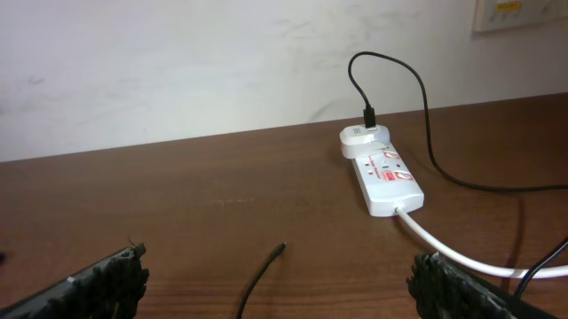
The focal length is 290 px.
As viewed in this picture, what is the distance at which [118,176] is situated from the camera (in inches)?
21.29

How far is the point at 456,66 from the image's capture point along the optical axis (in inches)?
21.82

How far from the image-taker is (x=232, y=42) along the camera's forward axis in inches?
21.67

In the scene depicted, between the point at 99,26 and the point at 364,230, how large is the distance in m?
0.59

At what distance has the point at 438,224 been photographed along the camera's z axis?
0.33 meters

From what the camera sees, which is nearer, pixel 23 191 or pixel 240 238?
pixel 240 238

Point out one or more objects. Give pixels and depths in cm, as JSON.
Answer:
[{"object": "wall plate", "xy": [519, 13], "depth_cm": 49.8}, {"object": "socket", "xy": [383, 173], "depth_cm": 38.3}]

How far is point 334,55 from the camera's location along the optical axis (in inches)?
21.84

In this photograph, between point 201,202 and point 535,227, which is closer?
point 535,227

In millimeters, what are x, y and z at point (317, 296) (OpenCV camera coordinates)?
(34, 130, 272)

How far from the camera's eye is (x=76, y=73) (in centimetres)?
58.8

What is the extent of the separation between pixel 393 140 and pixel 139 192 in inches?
17.54

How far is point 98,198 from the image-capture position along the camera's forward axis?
48.5 cm

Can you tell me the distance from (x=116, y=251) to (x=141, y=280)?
12.83 inches

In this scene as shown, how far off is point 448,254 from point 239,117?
46.6cm

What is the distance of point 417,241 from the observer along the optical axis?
1.014ft

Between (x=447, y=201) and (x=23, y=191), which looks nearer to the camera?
(x=447, y=201)

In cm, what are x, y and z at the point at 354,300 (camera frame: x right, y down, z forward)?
(6.7, 13.0, 26.2)
